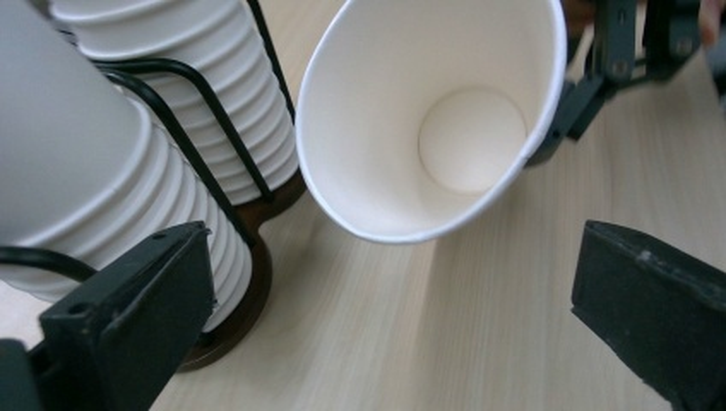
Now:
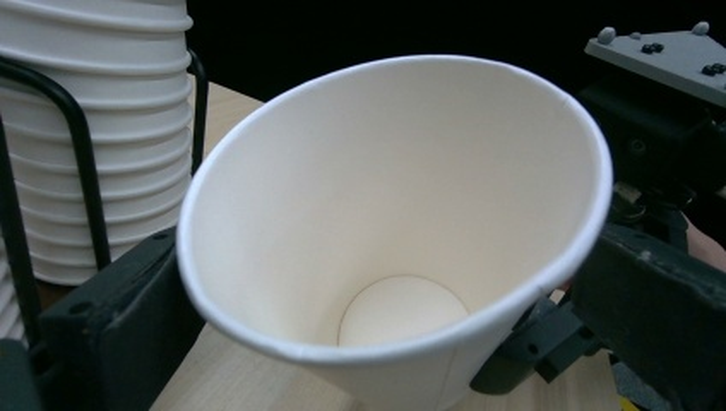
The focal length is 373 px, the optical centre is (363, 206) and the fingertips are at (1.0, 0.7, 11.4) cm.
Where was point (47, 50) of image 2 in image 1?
[159, 37]
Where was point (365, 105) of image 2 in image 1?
out of view
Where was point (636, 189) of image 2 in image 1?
out of view
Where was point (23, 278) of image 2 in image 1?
[226, 207]
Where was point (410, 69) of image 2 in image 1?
out of view
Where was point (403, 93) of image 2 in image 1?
out of view
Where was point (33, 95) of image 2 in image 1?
[166, 76]
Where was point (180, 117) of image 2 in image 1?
[256, 44]
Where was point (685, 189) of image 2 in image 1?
out of view
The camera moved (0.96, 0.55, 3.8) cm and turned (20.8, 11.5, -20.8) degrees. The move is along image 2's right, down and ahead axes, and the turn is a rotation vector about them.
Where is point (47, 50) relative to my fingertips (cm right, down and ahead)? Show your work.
In image 1: (159, 37)
Lens distortion: small
Without the rotation = (159, 37) rotated by (-20.8, -11.5, 20.8) degrees = (138, 99)
Parallax in x = 138 - 47 = 91 px
Pixels from centre = 138 - 363 = -225 px
Depth = (focal length · move right - pixels from centre · move ahead) / parallax = (373 · 0.96 - (-225) · 3.8) / 91 = (358.08 - (-855)) / 91 = 1213.08 / 91 = 13.3 cm
Right of the camera = (x - centre x) · depth / focal length = (47 - 363) · 13.3 / 373 = -11.3 cm
Down from the camera = (y - centre y) · depth / focal length = (50 - 206) · 13.3 / 373 = -5.6 cm
Offset = (right, down, depth) - fingertips = (-11.3, -5.6, 13.3) - (1.0, 0.7, 11.4) = (-12.3, -6.3, 1.9) cm
Would the fingertips close on that exact spot? no
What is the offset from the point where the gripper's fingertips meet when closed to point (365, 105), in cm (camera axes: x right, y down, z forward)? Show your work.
In image 1: out of view, so can't triangulate
Depth by eye ≈ 11.0 cm
Right of the camera = (x - centre x) · depth / focal length = (365 - 363) · 11.0 / 373 = 0.1 cm
Down from the camera = (y - centre y) · depth / focal length = (105 - 206) · 11.0 / 373 = -3.0 cm
Offset = (right, down, depth) - fingertips = (0.1, -3.0, 11.0) - (1.0, 0.7, 11.4) = (-0.9, -3.7, -0.4) cm
Would the fingertips close on that exact spot? no
